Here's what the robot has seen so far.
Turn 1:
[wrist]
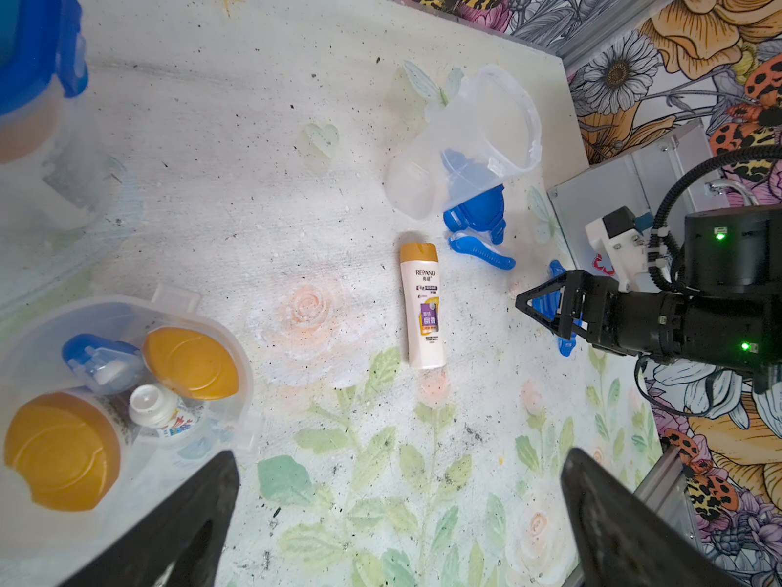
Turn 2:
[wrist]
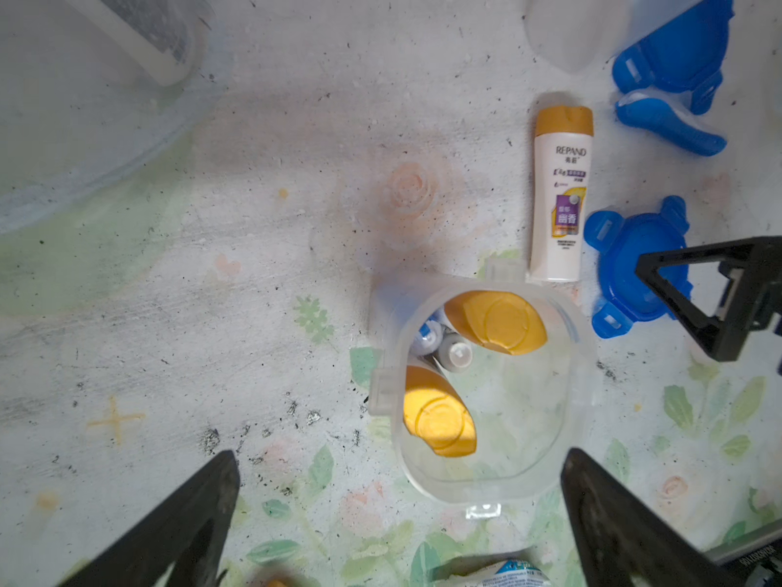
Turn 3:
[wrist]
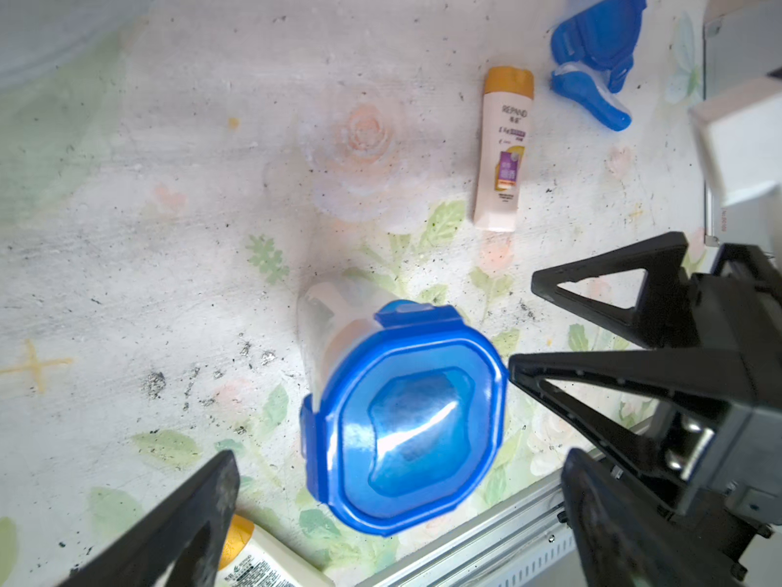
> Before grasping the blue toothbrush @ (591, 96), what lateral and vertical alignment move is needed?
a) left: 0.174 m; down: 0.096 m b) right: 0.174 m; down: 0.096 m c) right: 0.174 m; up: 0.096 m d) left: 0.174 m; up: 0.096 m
c
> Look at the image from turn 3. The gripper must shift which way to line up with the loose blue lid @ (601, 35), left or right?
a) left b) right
b
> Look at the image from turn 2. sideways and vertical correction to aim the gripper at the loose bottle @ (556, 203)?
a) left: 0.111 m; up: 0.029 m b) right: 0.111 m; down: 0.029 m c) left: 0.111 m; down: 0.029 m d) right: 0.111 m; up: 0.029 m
d
